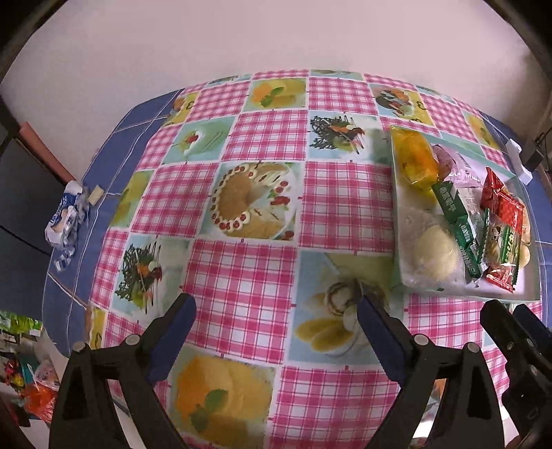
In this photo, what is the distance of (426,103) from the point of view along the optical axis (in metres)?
0.294

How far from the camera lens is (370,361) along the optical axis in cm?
16.6

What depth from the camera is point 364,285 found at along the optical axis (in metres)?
0.199

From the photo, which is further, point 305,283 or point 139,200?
point 139,200

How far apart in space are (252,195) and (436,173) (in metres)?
0.229

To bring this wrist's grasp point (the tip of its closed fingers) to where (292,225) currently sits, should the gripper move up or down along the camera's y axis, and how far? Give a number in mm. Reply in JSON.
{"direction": "up", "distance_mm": 48}

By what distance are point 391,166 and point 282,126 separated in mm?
179

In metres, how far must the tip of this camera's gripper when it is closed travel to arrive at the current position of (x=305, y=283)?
0.086

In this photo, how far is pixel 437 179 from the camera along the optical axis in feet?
0.609

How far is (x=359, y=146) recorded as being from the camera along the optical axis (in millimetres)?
269

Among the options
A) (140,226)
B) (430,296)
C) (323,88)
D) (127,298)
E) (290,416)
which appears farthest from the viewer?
(323,88)

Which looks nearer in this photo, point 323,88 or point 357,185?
point 357,185

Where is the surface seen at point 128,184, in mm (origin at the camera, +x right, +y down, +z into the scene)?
(-275, -99, 319)

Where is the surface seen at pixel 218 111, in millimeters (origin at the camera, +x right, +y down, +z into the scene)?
(-114, -251, 359)

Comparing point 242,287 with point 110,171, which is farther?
point 110,171

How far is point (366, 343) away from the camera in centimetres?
17.5

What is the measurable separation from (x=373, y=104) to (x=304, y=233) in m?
0.292

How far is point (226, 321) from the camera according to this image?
205mm

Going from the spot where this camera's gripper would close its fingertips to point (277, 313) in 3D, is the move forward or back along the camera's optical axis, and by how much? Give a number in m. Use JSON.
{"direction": "forward", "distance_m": 0.071}

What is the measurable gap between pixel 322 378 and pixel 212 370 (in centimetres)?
11.2

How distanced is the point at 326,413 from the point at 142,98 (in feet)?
2.782

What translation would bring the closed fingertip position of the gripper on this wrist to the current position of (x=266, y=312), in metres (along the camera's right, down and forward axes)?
(-0.009, 0.041, 0.073)

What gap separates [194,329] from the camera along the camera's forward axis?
0.671 ft

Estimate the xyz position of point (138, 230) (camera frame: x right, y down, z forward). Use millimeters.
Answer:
(-204, -10, 270)

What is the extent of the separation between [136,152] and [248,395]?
1.556ft

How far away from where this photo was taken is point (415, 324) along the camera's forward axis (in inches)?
6.78

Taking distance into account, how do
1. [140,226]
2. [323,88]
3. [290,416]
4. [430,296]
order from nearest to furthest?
[290,416] → [430,296] → [140,226] → [323,88]
